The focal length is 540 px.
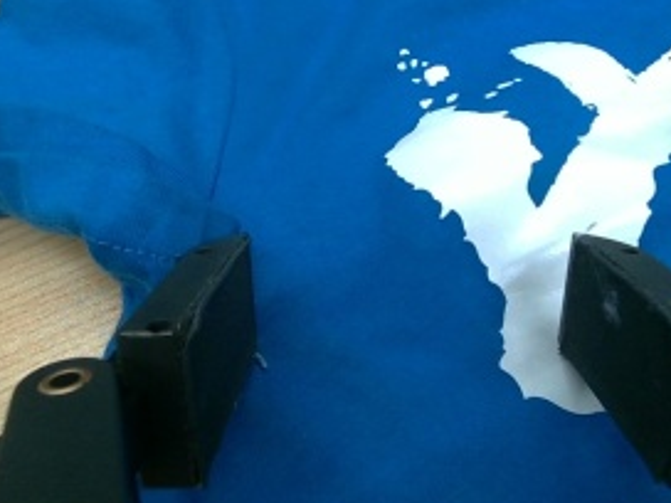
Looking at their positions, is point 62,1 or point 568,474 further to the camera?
point 62,1

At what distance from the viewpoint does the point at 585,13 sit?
0.493ft

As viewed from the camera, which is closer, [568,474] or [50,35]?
[568,474]

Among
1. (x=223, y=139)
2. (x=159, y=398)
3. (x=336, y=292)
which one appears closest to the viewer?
(x=159, y=398)

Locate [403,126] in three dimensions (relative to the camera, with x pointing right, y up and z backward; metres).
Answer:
(0.017, 0.031, -0.131)

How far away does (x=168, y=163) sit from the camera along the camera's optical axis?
4.98 inches

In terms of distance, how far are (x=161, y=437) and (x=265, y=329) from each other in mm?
42

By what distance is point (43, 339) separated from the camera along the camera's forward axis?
0.11m

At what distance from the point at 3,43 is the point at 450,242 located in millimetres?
136

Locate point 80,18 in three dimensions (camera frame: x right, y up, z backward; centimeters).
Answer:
(-7.1, 6.5, -15.0)

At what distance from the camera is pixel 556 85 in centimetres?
13.2

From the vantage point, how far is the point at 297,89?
139 mm

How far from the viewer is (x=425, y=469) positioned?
94mm

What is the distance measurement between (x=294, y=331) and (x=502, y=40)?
99 mm

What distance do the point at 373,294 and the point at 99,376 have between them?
58mm

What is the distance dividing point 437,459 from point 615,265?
45 millimetres

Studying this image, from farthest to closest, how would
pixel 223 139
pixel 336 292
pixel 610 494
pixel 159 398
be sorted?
pixel 223 139 → pixel 336 292 → pixel 610 494 → pixel 159 398

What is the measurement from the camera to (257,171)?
12.7 centimetres

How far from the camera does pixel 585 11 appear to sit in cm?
15.1

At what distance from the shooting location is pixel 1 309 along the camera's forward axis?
11.3 centimetres

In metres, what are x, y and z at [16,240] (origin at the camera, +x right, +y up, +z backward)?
(-0.071, 0.002, -0.121)

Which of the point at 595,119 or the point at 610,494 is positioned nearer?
the point at 610,494

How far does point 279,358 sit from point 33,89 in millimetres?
101
